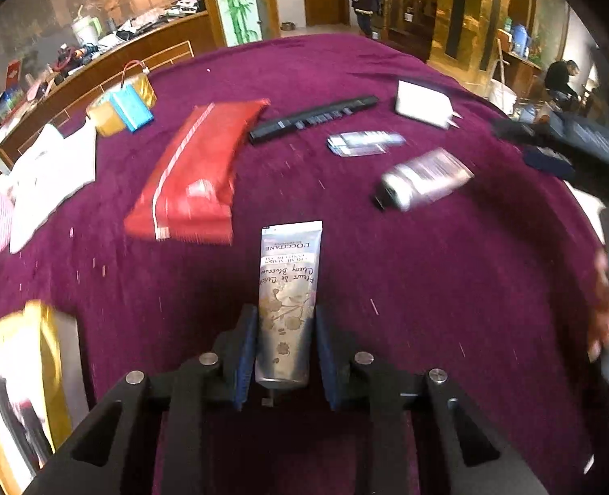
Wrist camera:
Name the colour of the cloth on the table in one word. Purple
What's the range from the camera to the purple-covered worktop at <439, 285>? Answer in a sentence. It's 5 in away.
What's the distance between the red pouch at <194, 172> and the black marker at <314, 117>? Tell me briefly. Roughly 5 in.
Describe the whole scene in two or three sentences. A dark two-jawed gripper reaches over a table covered in purple cloth, with a small cream tube between its jaws. Around it lie a red packet, a black marker-like stick, a white plug and other small items. A cluttered wooden counter and a person in dark clothes can be seen in the background.
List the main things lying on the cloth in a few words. Cream tube, red packet, black stick, white plug, silvery tube, small clear packet
Pick the nearer of the black marker at <314, 117> and the point at <355, 268>. Answer in a sentence. That would be the point at <355, 268>.
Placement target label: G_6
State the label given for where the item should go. The item should go to G_6.
